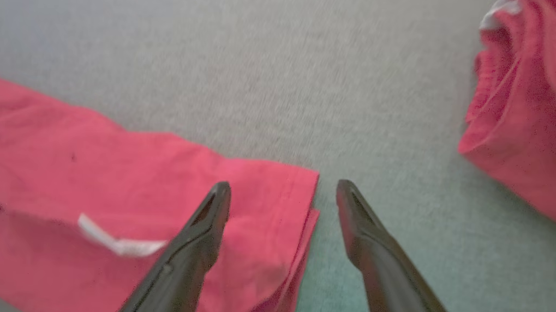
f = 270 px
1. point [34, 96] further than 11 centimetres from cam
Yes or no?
yes
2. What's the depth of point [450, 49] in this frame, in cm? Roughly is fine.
20 centimetres
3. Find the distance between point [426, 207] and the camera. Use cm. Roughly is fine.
15 centimetres
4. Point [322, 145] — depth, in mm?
174 millimetres
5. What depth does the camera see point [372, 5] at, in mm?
239 millimetres
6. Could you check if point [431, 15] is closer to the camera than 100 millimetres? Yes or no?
no
